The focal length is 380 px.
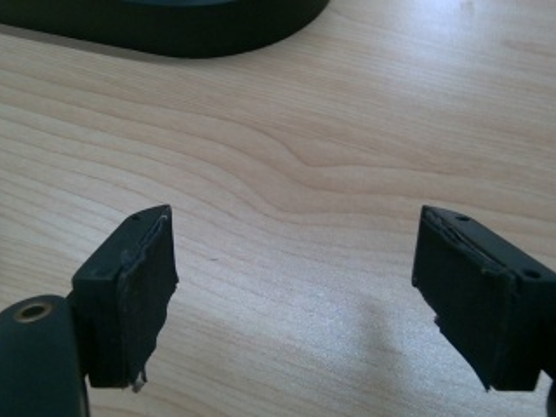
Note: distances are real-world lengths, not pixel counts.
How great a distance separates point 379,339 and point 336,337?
1.4cm

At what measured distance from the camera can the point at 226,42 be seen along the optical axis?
193 mm

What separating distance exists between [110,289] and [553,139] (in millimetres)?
185

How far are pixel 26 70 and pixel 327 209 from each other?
0.184m

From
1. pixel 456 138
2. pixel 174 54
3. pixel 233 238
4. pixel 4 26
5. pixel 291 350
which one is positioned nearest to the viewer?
pixel 291 350

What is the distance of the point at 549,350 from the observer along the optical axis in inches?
2.62

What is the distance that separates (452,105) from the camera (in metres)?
0.178

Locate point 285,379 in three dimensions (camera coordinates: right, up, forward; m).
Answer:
(0.002, -0.055, 0.121)

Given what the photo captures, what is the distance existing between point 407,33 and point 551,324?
0.593ft

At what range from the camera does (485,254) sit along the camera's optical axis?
0.074 metres

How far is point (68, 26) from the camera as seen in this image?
0.683 ft

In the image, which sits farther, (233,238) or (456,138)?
(456,138)

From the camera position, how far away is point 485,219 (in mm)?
149

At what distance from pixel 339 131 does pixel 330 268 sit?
0.066 m

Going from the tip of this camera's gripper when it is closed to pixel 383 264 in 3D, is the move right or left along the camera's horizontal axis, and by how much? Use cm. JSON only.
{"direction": "right", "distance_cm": 3.4}

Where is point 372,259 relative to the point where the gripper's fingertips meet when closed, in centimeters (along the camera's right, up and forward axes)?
(3.1, -1.3, 2.8)

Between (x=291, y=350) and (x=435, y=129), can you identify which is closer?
(x=291, y=350)

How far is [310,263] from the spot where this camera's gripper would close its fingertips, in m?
0.033

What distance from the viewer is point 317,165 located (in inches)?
6.42

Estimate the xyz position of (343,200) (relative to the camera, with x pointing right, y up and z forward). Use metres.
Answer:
(0.026, 0.003, 0.154)

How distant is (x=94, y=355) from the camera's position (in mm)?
65

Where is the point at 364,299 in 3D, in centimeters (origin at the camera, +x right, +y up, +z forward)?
(3.0, -3.2, 13.4)

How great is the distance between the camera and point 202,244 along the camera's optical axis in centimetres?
14.6

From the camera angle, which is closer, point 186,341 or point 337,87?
point 186,341

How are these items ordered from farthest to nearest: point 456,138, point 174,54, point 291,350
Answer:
point 174,54, point 456,138, point 291,350

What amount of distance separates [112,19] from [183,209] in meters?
0.117

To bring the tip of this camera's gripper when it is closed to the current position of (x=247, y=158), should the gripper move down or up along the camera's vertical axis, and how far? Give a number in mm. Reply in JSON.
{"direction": "up", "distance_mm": 28}
